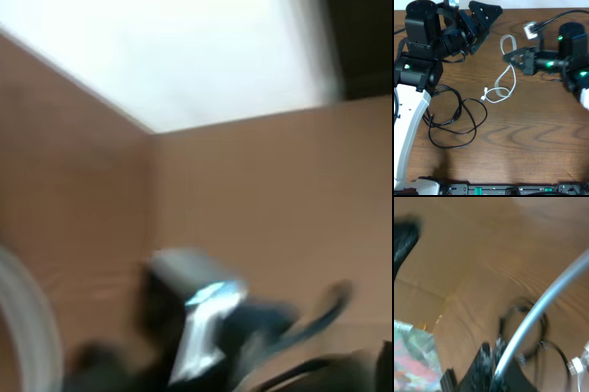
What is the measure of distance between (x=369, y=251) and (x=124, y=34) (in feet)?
1.875

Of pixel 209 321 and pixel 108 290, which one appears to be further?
pixel 108 290

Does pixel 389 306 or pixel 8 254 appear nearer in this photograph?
pixel 8 254

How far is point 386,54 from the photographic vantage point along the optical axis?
0.835 metres

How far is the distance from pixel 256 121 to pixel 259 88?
0.425 ft

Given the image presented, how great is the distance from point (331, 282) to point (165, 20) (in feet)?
1.830

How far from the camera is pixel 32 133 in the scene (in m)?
0.660

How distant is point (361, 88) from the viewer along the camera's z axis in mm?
937

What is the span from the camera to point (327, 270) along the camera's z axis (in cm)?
91.5

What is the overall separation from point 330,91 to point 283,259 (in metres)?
0.331

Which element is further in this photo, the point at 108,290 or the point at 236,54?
the point at 108,290

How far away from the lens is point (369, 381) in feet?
0.781

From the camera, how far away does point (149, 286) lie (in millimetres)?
221

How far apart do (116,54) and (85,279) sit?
13.76 inches

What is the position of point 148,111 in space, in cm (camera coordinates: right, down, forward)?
(-9.5, -16.7, 94.6)

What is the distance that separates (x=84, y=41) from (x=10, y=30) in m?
0.099

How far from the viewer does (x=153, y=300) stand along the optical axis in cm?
21.6

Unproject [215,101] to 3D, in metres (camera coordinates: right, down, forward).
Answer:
(0.035, -0.179, 0.927)

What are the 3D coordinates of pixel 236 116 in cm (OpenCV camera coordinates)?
(8.1, -16.2, 100.2)

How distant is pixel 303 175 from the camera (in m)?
0.954

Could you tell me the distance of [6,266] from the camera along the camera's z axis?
586mm

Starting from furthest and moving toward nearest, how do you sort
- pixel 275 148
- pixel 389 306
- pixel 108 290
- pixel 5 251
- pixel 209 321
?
1. pixel 275 148
2. pixel 389 306
3. pixel 108 290
4. pixel 5 251
5. pixel 209 321

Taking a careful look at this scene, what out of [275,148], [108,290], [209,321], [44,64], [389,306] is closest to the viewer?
[209,321]
